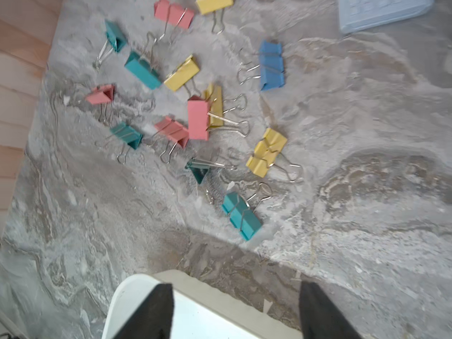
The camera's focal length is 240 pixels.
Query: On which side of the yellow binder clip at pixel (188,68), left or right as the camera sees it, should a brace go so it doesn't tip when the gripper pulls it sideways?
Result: Right.
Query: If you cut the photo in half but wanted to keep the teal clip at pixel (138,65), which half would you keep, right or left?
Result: Left.
